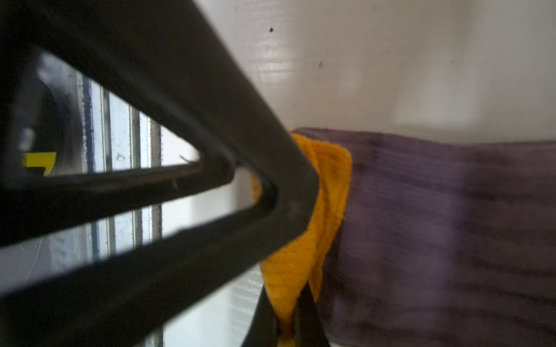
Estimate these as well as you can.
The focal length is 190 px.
Taking 30 mm as the threshold, is the point at [482, 327] beyond it from the camera? Format: JSON Answer: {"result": true}
Taking 43 mm as the threshold, is the point at [325, 258] beyond it from the camera? Format: JSON Answer: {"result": true}
Taking 80 mm as the threshold, is the point at [77, 123] beyond it from the camera? Format: JSON Answer: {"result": true}
Taking 72 mm as the threshold, is the point at [111, 251] beyond it from the camera? Format: JSON Answer: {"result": true}
Taking 92 mm as the threshold, is the point at [136, 153] beyond it from the camera? Format: JSON Answer: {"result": true}
Taking 110 mm as the threshold, is the point at [394, 121] beyond it from the camera? Format: JSON Answer: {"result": false}
Estimate the distance between the camera and the point at [61, 124]. (Unit: mm) Format: JSON Answer: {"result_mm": 153}
